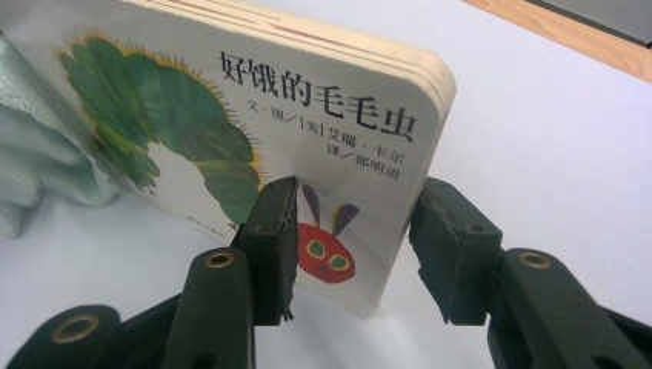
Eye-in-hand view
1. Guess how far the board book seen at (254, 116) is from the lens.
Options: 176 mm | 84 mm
84 mm
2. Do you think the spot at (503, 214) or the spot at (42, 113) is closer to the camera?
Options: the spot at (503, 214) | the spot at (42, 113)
the spot at (42, 113)
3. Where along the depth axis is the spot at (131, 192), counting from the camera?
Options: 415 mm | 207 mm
207 mm
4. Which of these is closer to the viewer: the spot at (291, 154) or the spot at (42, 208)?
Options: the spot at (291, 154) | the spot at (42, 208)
the spot at (291, 154)
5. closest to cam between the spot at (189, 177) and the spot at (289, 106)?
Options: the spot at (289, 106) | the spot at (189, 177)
the spot at (289, 106)
